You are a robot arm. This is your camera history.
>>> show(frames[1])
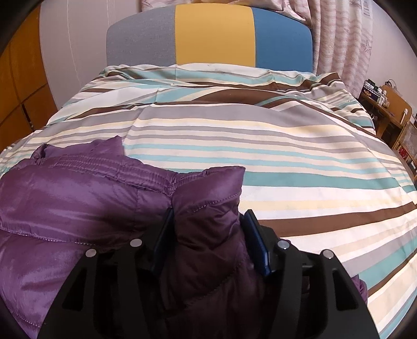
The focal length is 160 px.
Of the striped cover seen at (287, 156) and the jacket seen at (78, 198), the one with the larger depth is the striped cover.
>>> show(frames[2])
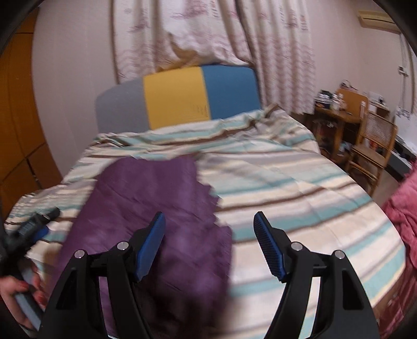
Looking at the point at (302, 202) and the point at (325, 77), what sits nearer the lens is the point at (302, 202).
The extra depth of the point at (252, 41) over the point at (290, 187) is 0.485 m.
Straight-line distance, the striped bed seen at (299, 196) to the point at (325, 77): 1.827 m.
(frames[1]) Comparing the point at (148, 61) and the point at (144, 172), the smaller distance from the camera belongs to the point at (144, 172).
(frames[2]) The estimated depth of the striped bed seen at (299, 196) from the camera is 0.334 m.
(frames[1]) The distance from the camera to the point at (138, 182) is 0.117 m.
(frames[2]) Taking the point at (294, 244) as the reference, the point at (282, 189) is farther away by 0.289 m.
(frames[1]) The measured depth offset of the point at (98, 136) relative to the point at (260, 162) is 0.031 m.
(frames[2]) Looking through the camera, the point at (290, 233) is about 0.259 m away.
